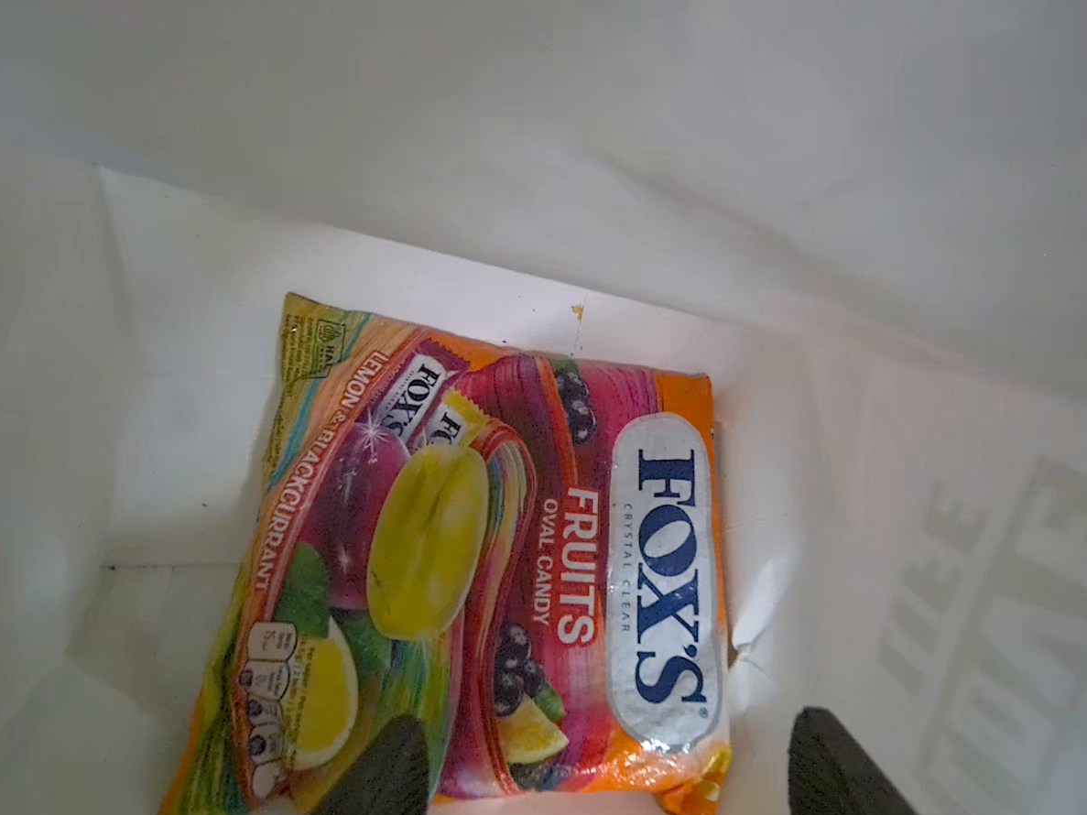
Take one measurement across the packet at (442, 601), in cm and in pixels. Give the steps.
Physical span ≈ 15.2 cm
Opposite edges: (244, 561), (724, 658)
Span in the image = √((724 − 244)² + (658 − 561)²) = 490 px
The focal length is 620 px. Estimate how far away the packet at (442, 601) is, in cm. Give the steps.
Depth = focal length × physical span ÷ span in the image = 620 × 15.2 ÷ 490 = 19.2 cm
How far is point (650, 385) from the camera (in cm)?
23.0
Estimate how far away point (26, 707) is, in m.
0.165
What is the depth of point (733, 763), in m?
0.199
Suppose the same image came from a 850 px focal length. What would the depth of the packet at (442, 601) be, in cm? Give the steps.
Depth = focal length × physical span ÷ span in the image = 850 × 15.2 ÷ 490 = 26.4 cm
